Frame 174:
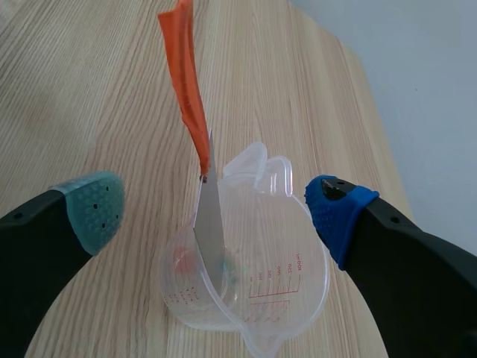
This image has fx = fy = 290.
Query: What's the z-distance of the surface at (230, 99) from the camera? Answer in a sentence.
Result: The distance from the camera to the surface at (230, 99) is 13.5 in.
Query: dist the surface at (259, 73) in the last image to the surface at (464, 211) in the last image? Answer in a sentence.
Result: Going straight from the surface at (259, 73) in the last image to the surface at (464, 211) in the last image covers 20.7 in.
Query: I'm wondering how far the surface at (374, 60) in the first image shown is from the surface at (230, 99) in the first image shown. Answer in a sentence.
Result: A string stretched from the surface at (230, 99) in the first image shown to the surface at (374, 60) in the first image shown would measure 20.7 in.
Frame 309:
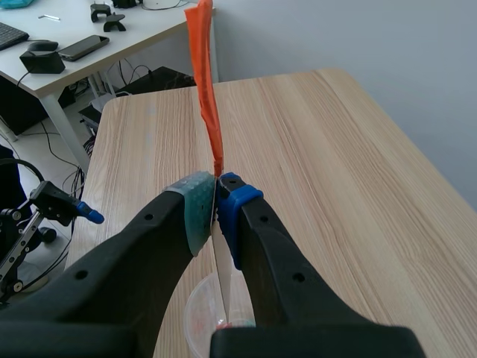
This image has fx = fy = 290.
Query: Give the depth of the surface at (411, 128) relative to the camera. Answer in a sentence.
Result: In this image, the depth of the surface at (411, 128) is roughly 28.0 in.
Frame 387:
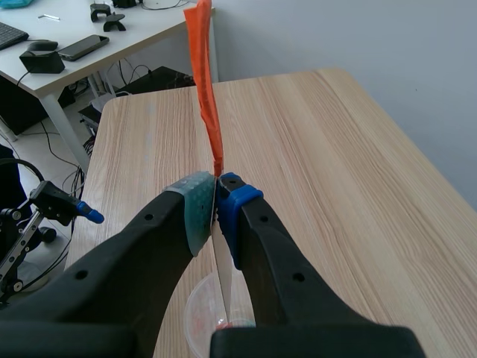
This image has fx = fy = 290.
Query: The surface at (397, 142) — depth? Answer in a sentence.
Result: Measured from the camera, the surface at (397, 142) is 21.2 in away.
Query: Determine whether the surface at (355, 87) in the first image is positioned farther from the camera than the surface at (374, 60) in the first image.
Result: no
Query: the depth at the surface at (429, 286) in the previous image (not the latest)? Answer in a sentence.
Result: The surface at (429, 286) in the previous image (not the latest) appears at a camera distance of 14.1 in.
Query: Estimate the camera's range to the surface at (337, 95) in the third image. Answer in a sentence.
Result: The camera is separated from the surface at (337, 95) in the third image by 25.8 in.
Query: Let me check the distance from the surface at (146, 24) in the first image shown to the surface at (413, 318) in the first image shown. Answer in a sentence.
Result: Between the surface at (146, 24) in the first image shown and the surface at (413, 318) in the first image shown, the distance is 14.0 in.
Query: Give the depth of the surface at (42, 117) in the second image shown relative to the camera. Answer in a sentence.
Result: The camera is separated from the surface at (42, 117) in the second image shown by 75.0 in.
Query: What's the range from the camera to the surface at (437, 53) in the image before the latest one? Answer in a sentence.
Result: The image puts the surface at (437, 53) in the image before the latest one at a depth of 23.1 in.
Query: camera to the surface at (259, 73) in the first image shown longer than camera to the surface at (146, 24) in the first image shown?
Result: yes
